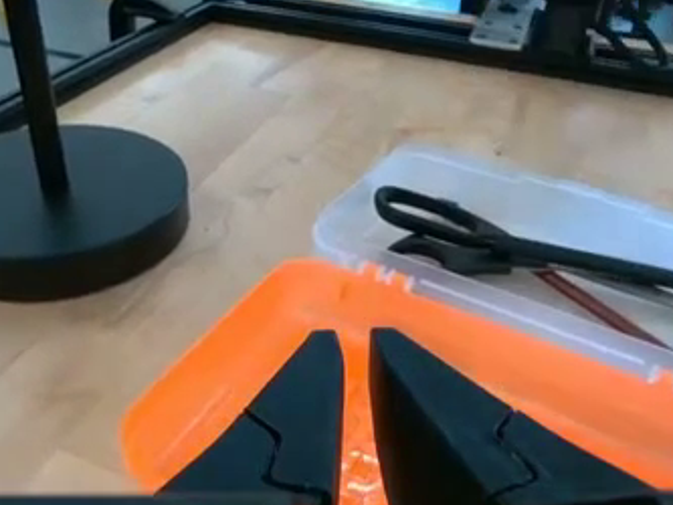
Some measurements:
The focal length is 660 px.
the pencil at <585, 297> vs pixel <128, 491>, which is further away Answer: The more distant is the pencil at <585, 297>.
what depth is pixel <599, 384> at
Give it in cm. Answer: The camera is 27.5 cm from pixel <599, 384>.
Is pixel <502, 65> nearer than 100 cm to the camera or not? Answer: Yes.
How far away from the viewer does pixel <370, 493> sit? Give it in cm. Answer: Maybe 25.0 cm.
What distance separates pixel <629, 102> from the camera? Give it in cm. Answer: Maybe 61.0 cm.
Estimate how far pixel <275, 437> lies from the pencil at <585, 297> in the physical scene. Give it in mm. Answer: My estimate is 312 mm.
